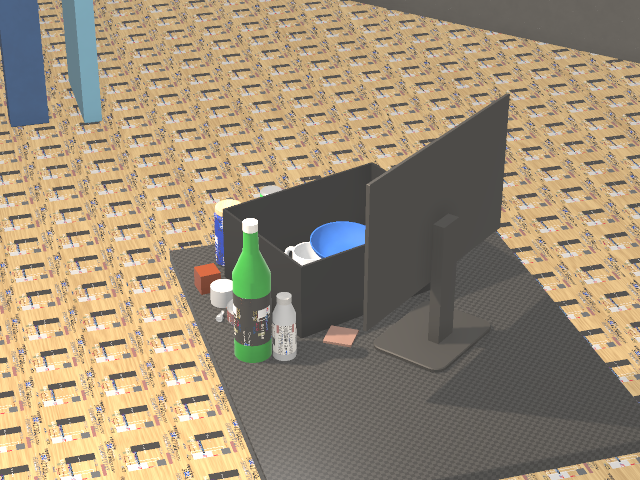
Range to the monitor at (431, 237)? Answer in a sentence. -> That's 2.83m.
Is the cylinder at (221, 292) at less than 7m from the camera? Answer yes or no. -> Yes
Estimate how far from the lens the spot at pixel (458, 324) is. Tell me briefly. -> 3.00m or so.
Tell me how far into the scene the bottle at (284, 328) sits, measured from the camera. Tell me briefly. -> Estimated at 2.86m.
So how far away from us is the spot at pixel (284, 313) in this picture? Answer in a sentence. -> That's 2.85m.
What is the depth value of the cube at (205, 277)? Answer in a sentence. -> The camera is 3.10m from the cube at (205, 277).
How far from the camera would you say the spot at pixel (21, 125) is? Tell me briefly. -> About 5.67m.
